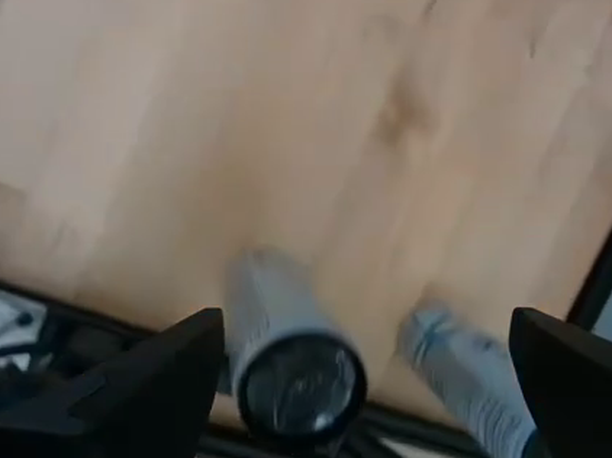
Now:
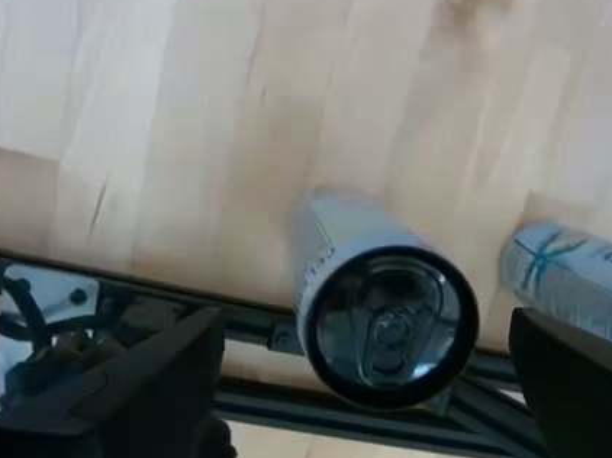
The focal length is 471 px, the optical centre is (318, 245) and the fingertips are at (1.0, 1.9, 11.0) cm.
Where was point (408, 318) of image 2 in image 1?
[317, 381]
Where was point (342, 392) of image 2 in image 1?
[257, 433]
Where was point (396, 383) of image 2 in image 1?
[301, 430]
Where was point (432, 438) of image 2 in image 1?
out of view
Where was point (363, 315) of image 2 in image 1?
[284, 376]
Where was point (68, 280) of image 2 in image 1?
[17, 302]
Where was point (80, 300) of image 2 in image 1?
[26, 324]
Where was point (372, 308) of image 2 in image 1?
[292, 370]
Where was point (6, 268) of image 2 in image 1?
out of view
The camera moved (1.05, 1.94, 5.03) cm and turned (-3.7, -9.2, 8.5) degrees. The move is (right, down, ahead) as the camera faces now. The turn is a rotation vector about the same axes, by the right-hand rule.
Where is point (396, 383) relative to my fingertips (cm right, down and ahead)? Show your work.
Match in image 1: (301, 430)
Lens distortion: small, but the shift is too small to rely on once the turn is undone
Depth ≈ 15.6 cm
Right of the camera = (x - centre x) × depth / focal length = (396 - 318) × 15.6 / 471 = 2.6 cm
Down from the camera = (y - centre y) × depth / focal length = (383 - 245) × 15.6 / 471 = 4.6 cm
Offset = (right, down, depth) - fingertips = (2.6, 4.6, 15.6) - (1.0, 1.9, 11.0) = (1.6, 2.7, 4.6) cm
Would closing now pinch that exact spot? no
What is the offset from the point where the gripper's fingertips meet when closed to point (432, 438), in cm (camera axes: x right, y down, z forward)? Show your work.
Match in image 1: out of view, so can't triangulate
Depth ≈ 32.6 cm
Right of the camera = (x - centre x) × depth / focal length = (432 - 318) × 32.6 / 471 = 7.9 cm
Down from the camera = (y - centre y) × depth / focal length = (438 - 245) × 32.6 / 471 = 13.4 cm
Offset = (right, down, depth) - fingertips = (7.9, 13.4, 32.6) - (1.0, 1.9, 11.0) = (6.9, 11.5, 21.6) cm
Would closing now pinch that exact spot? no
